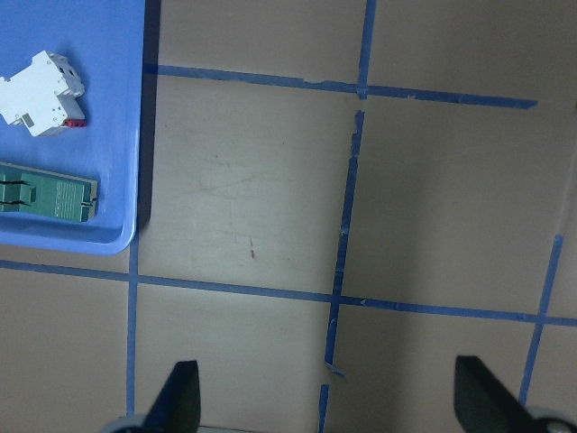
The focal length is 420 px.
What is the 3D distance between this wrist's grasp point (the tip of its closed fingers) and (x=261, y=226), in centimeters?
31.6

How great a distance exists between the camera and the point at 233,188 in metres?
0.462

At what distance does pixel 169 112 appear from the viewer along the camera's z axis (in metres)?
0.447

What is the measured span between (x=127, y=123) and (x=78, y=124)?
0.169 feet

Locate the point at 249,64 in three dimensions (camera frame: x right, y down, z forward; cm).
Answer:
(-4.5, -15.8, 43.5)

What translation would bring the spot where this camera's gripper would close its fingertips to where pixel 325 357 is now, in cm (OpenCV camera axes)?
(2.7, 11.2, 33.9)

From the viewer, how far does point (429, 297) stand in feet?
1.578

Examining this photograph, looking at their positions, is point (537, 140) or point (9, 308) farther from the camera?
point (9, 308)

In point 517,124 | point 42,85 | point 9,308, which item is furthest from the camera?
point 9,308

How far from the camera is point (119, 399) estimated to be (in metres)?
0.519

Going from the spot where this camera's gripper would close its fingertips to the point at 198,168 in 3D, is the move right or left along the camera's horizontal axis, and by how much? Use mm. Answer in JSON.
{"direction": "left", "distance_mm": 115}

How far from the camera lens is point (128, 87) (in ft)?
1.414

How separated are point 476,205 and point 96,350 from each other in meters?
0.476

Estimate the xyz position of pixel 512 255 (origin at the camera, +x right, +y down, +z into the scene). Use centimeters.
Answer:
(24.8, 4.5, 46.9)

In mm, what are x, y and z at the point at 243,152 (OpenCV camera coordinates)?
(-53, -69, 454)

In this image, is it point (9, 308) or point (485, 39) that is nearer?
point (485, 39)

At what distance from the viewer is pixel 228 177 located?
460 mm

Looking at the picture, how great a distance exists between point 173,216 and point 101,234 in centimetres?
7.9

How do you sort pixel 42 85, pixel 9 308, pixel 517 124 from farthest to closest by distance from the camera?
pixel 9 308
pixel 517 124
pixel 42 85

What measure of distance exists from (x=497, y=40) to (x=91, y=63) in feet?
1.378

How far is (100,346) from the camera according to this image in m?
0.505

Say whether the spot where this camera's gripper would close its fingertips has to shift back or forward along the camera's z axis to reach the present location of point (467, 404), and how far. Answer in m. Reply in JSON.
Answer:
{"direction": "back", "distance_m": 0.026}

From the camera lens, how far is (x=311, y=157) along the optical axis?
45.3cm

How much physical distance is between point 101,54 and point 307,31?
0.710 ft

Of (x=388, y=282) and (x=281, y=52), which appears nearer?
(x=281, y=52)

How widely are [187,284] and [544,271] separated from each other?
41.0 centimetres

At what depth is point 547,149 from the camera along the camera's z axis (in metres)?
0.444
